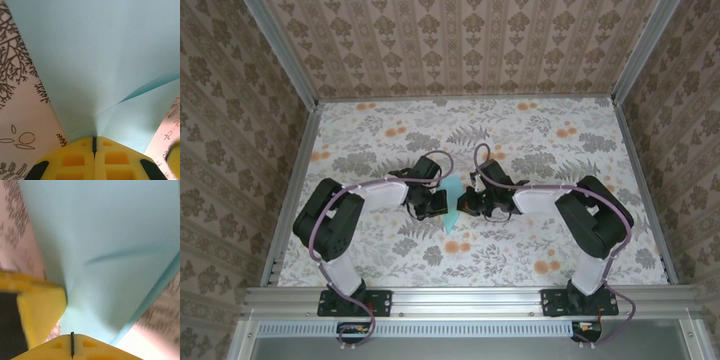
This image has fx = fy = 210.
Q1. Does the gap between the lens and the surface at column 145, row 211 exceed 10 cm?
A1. no

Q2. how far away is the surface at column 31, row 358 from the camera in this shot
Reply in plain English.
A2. The estimated depth of the surface at column 31, row 358 from the camera is 6.8 cm.

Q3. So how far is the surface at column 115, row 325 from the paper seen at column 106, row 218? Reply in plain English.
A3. Between the surface at column 115, row 325 and the paper seen at column 106, row 218, the distance is 5.6 cm.

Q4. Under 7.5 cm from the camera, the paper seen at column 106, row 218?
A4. no

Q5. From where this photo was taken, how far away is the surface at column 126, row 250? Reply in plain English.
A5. Seen from the camera, the surface at column 126, row 250 lies at a depth of 9.6 cm.

